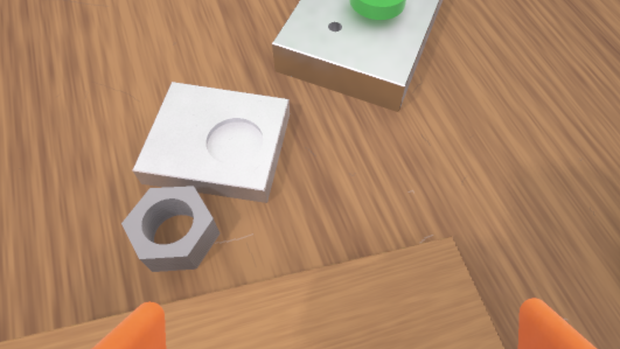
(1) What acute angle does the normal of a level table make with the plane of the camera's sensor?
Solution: 60°
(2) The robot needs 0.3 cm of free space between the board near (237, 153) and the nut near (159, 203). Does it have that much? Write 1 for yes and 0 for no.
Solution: 1
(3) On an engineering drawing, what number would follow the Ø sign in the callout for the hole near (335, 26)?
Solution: 0.8 cm
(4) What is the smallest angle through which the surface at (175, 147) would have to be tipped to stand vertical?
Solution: 90°
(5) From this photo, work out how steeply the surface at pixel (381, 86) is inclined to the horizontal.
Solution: 90°
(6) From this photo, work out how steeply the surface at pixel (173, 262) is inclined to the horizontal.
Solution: 88°
